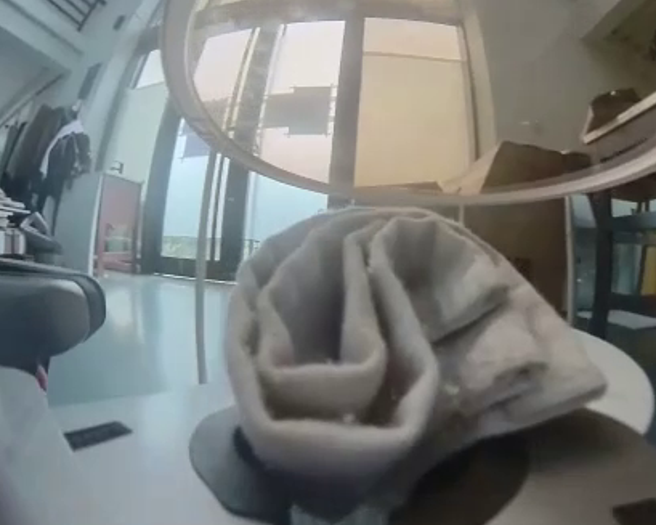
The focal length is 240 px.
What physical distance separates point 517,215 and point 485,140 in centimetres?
113.1

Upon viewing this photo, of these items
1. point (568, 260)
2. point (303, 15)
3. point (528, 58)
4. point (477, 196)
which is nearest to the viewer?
point (477, 196)

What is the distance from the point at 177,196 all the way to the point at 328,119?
1.435 metres

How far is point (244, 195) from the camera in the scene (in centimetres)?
185.2

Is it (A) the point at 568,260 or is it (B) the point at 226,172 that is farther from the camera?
(B) the point at 226,172

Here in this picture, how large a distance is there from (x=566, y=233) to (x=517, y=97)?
1.304 metres

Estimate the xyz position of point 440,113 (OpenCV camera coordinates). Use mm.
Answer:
(853, -1158, 1548)

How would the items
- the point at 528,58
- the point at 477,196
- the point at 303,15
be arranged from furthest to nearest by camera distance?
1. the point at 303,15
2. the point at 528,58
3. the point at 477,196

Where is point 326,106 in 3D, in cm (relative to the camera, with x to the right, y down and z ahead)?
(-3.8, -120.4, 167.2)

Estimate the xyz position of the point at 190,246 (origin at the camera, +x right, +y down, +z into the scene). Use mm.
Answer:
(-1156, -117, 1930)

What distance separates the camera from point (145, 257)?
200.1 cm

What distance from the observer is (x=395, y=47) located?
5.176 ft

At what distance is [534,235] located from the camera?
58.3 centimetres

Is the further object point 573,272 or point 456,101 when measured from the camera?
point 456,101

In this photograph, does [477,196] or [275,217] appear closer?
[477,196]

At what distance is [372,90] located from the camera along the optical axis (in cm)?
161.7

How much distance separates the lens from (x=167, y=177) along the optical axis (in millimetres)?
1922

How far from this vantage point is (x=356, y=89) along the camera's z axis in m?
1.633

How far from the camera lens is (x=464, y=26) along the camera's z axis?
1363 millimetres

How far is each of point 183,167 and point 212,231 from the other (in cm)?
65.4

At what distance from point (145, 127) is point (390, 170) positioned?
2.396 m

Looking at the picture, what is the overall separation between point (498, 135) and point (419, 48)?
1156 millimetres

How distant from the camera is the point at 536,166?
22.75 inches
